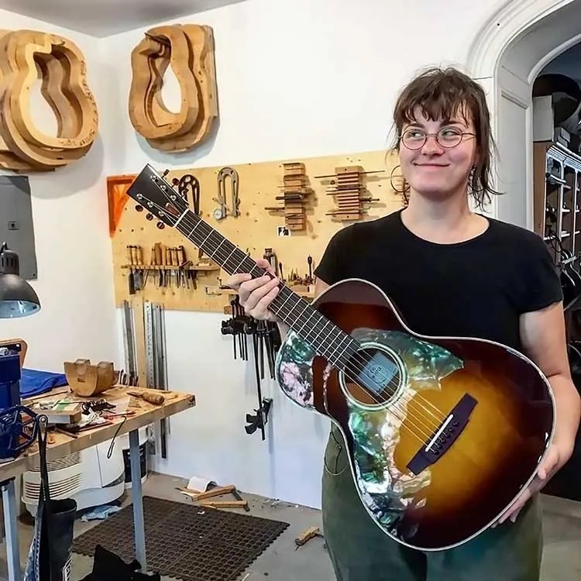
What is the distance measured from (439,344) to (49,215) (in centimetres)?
249

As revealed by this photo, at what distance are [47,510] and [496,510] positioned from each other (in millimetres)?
1165

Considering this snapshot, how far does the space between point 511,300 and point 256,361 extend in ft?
6.43

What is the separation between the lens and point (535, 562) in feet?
3.87

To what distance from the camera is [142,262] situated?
11.1 feet

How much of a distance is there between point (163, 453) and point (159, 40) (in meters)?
2.16

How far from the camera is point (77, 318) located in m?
3.34

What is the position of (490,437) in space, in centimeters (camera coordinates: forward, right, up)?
(121, 38, -28)

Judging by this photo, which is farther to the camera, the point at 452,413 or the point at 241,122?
the point at 241,122

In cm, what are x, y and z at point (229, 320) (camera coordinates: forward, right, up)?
(306, -29, -14)

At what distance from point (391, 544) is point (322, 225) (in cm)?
184

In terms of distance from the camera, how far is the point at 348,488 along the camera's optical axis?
1.24 metres

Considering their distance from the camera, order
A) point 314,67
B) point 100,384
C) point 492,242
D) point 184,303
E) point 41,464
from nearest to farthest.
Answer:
point 492,242, point 41,464, point 100,384, point 314,67, point 184,303

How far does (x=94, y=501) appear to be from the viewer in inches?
118

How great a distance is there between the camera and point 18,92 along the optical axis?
2.77 metres

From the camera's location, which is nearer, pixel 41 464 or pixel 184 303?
pixel 41 464

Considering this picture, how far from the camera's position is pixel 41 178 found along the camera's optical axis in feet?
10.2

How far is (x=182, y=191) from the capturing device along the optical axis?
3.21 metres

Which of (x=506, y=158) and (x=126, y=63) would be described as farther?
(x=126, y=63)

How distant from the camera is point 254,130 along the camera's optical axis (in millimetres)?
3018

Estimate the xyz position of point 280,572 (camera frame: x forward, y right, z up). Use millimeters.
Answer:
(2533, -39, -1122)

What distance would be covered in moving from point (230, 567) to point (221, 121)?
2018mm

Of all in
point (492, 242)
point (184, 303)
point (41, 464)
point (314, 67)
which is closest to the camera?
point (492, 242)
